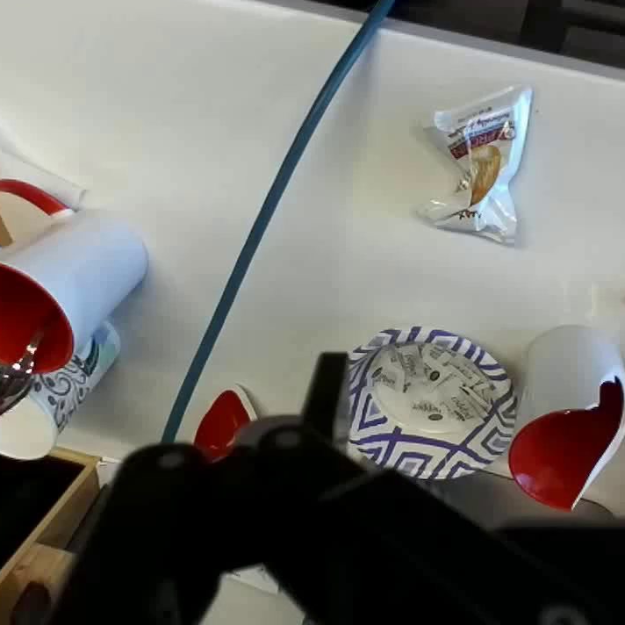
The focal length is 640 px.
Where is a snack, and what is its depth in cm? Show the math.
Pixel: (478, 132)
Endpoints: (465, 231), (480, 100)
Size in pixels = sqrt((480 - 465)**2 + (231 - 100)**2) = 132 px
Actual size ~ 8.4 cm
Depth = focal length * actual size / size in pixels = 640 * 8.4 / 132 = 40.7 cm
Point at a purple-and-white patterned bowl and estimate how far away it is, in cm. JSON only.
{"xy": [432, 456], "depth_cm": 54.5}
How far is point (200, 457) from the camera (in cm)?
11.0
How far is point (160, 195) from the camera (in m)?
0.496
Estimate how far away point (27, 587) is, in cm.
56.4
